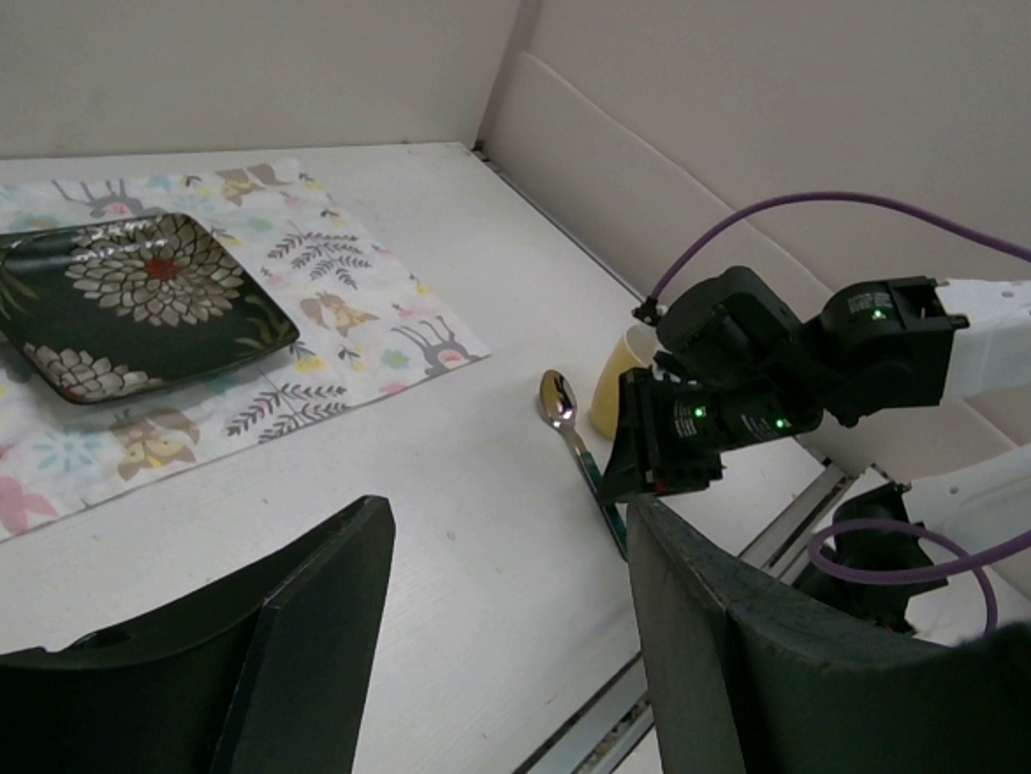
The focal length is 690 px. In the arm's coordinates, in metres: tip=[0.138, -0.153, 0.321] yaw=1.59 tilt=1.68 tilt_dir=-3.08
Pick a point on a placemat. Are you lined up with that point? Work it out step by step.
Placemat: at (48, 458)
Where the gripper would land, going straight down: below the image
Gap right in the image ≈ -0.217 m
Gap up in the image ≈ 0.215 m
Image right, in the arm's axes = (cos(yaw), sin(yaw)) = (cos(1.59), sin(1.59)) = (-0.019, 1.000)
Image up, in the arm's axes = (-sin(yaw), cos(yaw)) = (-1.000, -0.019)
Move = gap right × image right + gap up × image up = -0.217 × (-0.019, 1.000) + 0.215 × (-1.000, -0.019) = (-0.211, -0.221) m
Target = tip + move = (0.138, -0.153) + (-0.211, -0.221) = (-0.073, -0.374) m
Distance to move = √((-0.211)² + (-0.221)²) = 0.306 m
Lined up (within 0.02 m)? 0.306 ≥ 0.02, so no
